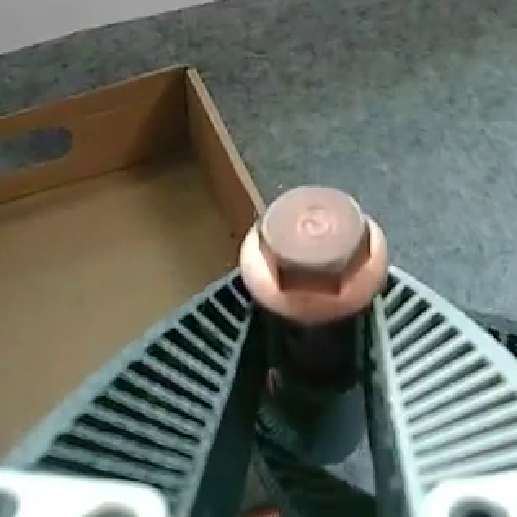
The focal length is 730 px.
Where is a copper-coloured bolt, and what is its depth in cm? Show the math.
Pixel: (313, 258)
Opposite edges: (266, 211), (362, 307)
Size in pixels = sqrt((362 - 266)**2 + (307 - 211)**2) = 136 px
Physical size ~ 2.0 cm
Depth = focal length * physical size / size in pixels = 730 * 2.0 / 136 = 10.7 cm
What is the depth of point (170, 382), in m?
0.098
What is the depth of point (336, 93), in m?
0.464
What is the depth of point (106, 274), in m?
0.377
